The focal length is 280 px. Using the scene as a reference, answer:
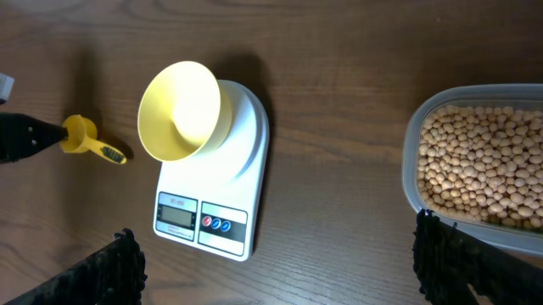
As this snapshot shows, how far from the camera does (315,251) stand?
310 millimetres

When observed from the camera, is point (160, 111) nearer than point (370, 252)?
No

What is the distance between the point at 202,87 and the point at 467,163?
11.23 inches

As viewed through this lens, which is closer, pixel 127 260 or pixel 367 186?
pixel 127 260

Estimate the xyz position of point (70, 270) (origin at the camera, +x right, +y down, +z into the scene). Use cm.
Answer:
(-5.0, 3.0, 6.9)

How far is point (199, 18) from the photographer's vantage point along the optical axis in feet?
1.423

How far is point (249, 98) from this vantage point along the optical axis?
1.091ft

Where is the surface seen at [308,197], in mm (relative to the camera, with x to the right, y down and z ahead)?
(46, 55, 323)

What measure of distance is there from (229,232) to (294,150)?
0.420 ft

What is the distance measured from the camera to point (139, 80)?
0.464 metres

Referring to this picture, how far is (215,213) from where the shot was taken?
13.53 inches

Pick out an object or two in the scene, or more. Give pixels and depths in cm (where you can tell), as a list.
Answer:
- clear tub (413, 145)
- beans (478, 161): 22.2 cm

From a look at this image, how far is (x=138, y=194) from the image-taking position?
0.425m

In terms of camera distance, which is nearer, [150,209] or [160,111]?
[160,111]

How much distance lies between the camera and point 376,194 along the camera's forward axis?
0.968ft

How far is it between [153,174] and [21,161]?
14.26 inches

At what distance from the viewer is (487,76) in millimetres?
272

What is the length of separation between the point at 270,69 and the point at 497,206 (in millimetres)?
281
